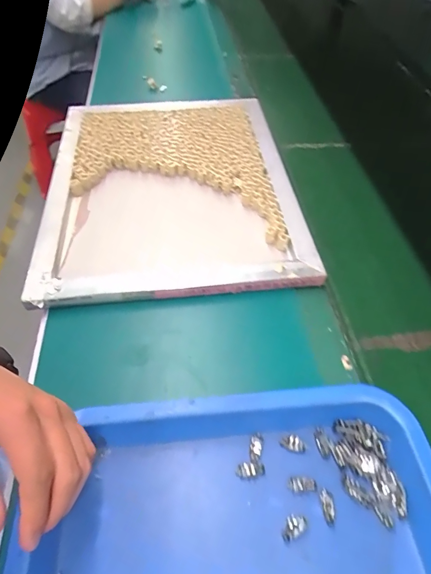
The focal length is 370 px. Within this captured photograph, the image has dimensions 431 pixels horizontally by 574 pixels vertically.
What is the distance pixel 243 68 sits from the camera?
920 mm

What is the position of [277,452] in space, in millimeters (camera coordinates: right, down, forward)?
(58, 155, 349)

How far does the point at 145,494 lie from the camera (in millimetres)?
332

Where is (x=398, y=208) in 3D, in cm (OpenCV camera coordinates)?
(47.3, -20.3, 96.5)

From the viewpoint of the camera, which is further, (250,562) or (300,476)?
(300,476)

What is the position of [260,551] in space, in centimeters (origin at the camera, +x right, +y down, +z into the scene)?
(3.7, 21.6, 30.6)

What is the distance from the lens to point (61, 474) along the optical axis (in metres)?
0.25

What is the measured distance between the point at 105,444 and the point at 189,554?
117 mm

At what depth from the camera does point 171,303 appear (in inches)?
18.43

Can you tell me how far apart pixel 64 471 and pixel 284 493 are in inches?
7.36

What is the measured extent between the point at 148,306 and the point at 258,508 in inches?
9.78

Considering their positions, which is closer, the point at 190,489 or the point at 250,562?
the point at 250,562

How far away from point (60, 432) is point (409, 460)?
0.943ft

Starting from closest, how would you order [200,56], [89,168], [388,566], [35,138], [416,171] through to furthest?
[388,566] < [89,168] < [416,171] < [200,56] < [35,138]

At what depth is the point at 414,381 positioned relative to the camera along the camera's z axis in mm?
406

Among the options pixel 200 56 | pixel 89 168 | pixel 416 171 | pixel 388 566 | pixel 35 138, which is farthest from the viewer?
pixel 35 138

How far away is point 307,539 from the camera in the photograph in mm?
305

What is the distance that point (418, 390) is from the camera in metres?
0.40

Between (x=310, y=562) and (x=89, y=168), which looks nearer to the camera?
(x=310, y=562)

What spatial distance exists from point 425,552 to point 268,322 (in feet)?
0.83

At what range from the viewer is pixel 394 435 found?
0.34 meters

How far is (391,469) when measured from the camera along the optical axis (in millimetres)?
339

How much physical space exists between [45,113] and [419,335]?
1.63 meters
